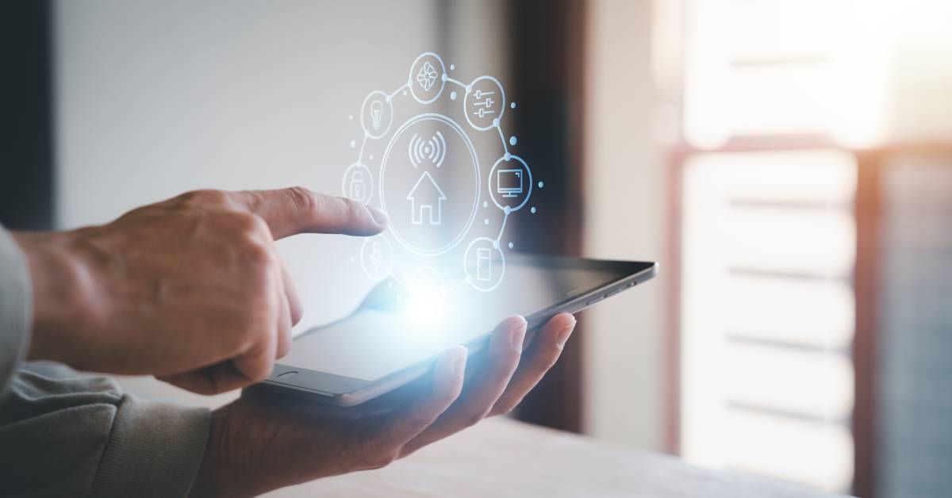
Prompt: Tell me the distance from the camera to the tablet @ (438, 327).
Response: 0.484 meters.

Prompt: How far is the point at (660, 362) from me, looking through this camera?
Response: 0.635 meters.

Prompt: The point at (394, 116) is how far from the tablet @ (438, 327)?
Response: 0.128 meters.

Prompt: is the camera less than 0.3 meters away from the point at (292, 90)
(yes/no)
Response: No.

Prompt: Straight-line distance, the point at (292, 90) to the point at (660, 362)?
Response: 0.300 meters.

